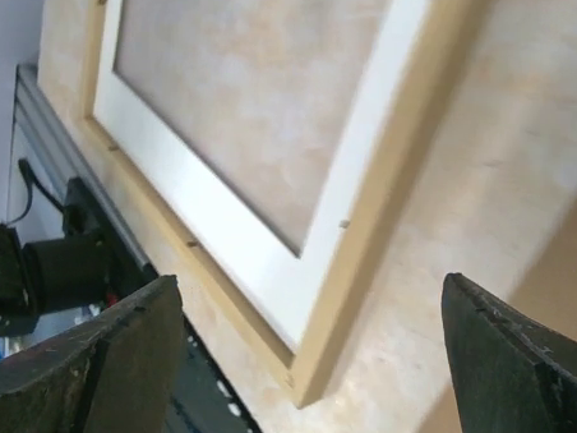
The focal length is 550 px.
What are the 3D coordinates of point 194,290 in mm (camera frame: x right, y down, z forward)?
(-66, 53, 400)

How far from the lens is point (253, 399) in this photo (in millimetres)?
357

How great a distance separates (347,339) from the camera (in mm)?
278

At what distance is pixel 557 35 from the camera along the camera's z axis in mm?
179

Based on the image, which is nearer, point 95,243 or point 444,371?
point 444,371

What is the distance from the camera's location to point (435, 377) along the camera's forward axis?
23.7 centimetres

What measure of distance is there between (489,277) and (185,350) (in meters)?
0.271

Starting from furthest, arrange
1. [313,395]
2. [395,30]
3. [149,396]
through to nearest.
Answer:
[313,395] > [395,30] > [149,396]

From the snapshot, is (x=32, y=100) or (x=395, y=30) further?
(x=32, y=100)

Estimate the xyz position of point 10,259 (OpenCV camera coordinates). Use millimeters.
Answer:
(-209, 33, 431)

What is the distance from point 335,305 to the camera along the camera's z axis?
265mm

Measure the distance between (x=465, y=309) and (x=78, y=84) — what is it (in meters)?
0.490

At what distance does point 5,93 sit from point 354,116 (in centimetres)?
56.6

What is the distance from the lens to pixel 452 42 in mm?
197

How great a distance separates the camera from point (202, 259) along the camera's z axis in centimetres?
36.4

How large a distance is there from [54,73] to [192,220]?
0.972ft

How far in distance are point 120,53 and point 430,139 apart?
311mm

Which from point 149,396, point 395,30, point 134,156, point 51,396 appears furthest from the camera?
point 134,156

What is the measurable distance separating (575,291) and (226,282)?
0.710ft

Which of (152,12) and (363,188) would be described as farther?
(152,12)

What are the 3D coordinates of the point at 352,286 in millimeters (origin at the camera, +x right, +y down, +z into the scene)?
(30, 33, 257)

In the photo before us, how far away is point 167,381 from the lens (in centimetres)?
13.5

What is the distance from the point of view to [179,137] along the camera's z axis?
38.8 centimetres
